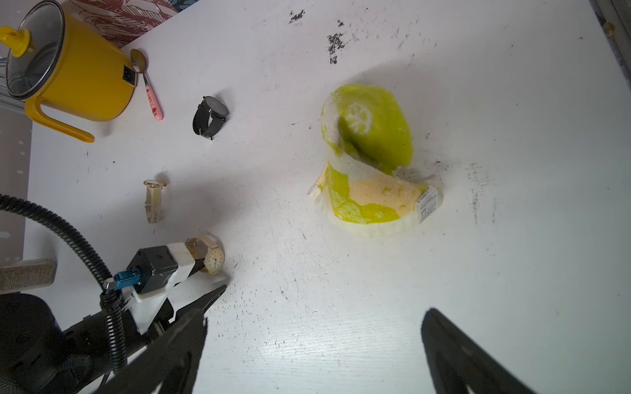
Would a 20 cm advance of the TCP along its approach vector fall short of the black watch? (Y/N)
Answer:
Y.
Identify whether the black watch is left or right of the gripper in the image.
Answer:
Left.
